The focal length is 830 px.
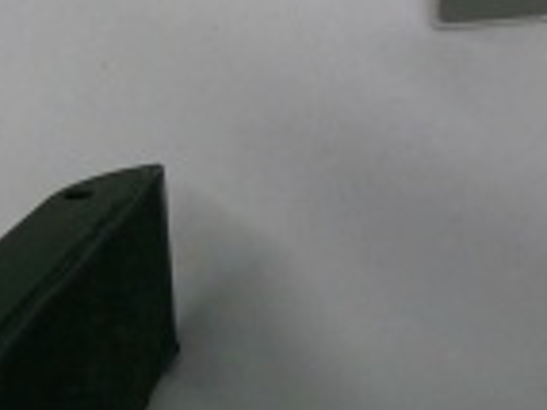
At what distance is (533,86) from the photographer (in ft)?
0.368

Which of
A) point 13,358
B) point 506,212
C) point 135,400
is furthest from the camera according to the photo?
point 506,212

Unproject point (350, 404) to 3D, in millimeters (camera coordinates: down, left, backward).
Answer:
(23, -9, -99)

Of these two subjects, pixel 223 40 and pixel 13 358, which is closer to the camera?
pixel 13 358

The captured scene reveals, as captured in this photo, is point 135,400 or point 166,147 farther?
point 166,147

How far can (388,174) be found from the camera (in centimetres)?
11.0

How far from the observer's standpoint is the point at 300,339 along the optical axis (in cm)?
10.3

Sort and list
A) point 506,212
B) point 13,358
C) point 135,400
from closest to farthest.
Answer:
point 13,358 → point 135,400 → point 506,212

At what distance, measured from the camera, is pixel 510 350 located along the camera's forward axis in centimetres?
9.8

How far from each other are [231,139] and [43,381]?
0.055m

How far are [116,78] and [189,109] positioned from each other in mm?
12

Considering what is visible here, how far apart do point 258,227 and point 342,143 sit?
0.016 m

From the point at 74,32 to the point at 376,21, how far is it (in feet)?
0.146

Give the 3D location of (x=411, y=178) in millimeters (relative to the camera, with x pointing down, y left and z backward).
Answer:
(-4, -18, -109)

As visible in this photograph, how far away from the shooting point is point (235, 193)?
0.113 m

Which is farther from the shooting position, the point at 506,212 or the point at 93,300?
the point at 506,212

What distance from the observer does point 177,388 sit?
0.103 meters

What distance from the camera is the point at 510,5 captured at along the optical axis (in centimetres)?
11.3

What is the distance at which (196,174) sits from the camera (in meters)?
0.115

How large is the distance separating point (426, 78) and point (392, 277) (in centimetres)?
3.0

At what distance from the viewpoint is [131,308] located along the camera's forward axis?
8.1 cm

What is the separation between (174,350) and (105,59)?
0.150 feet

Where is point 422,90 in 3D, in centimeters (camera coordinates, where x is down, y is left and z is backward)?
(-1.6, -2.1, -11.5)
